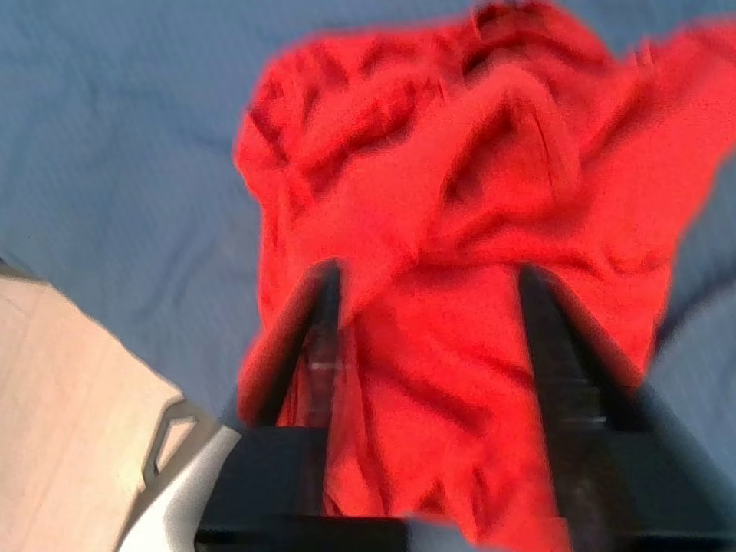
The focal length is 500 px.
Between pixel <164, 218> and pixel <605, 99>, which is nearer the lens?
Pixel <605, 99>
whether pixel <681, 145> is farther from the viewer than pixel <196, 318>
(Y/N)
N
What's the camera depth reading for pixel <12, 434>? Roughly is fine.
123 centimetres
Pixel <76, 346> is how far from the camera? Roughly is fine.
116 centimetres
